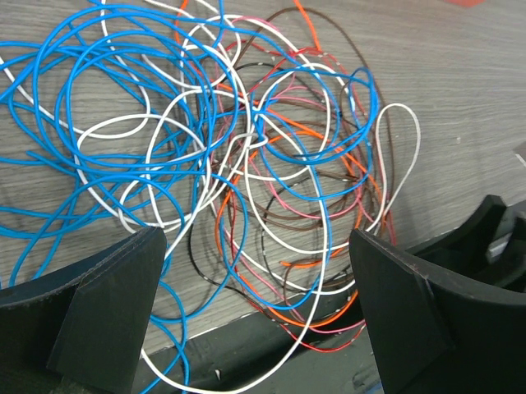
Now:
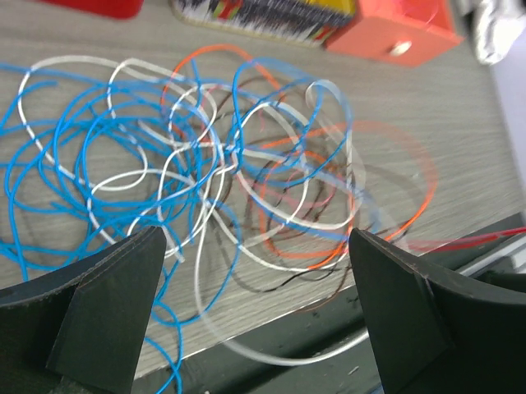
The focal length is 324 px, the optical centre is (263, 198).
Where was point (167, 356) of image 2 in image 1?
[171, 336]
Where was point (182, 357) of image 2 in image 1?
[187, 337]
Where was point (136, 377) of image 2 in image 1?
[140, 360]
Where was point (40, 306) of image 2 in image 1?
on the gripper
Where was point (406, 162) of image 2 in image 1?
[449, 122]
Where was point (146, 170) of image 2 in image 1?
[148, 115]
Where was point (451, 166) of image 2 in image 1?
[497, 129]
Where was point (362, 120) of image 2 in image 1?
[405, 69]
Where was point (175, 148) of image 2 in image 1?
[183, 90]
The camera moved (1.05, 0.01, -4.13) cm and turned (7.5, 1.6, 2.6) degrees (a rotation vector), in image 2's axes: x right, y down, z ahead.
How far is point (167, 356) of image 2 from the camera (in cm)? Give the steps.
In image 1: (171, 336)
Lens distortion: small
With the camera's turn undone = (171, 336) rotated by (-7.5, -1.6, -2.6) degrees = (162, 396)
Disparity in y = 396 - 356 = 40 px
Pixels from centre = 396 - 198 = 198 px
Depth = (focal length * move down - pixels from centre * move ahead) / disparity = (324 * 0.01 - 198 * (-4.13)) / 40 = (3.24 - (-817.74)) / 40 = 820.98 / 40 = 20.5 cm
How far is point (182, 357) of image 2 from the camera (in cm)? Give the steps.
In image 1: (187, 337)
Lens distortion: small
With the camera's turn undone = (187, 337) rotated by (-7.5, -1.6, -2.6) degrees = (180, 396)
Disparity in y = 396 - 357 = 39 px
Pixels from centre = 396 - 198 = 198 px
Depth = (focal length * move down - pixels from centre * move ahead) / disparity = (324 * 0.01 - 198 * (-4.13)) / 39 = (3.24 - (-817.74)) / 39 = 820.98 / 39 = 21.1 cm
